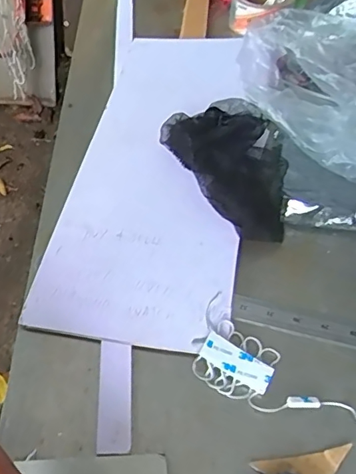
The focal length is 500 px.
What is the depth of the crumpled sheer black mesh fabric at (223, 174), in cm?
59.6
